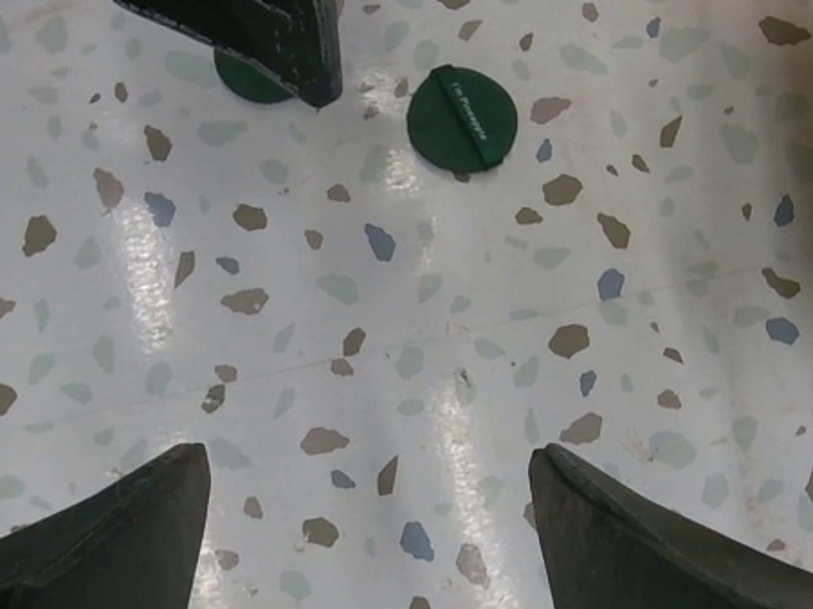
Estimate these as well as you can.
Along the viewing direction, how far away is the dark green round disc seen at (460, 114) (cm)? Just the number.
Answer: 32.2
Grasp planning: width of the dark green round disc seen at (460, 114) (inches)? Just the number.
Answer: 2.0
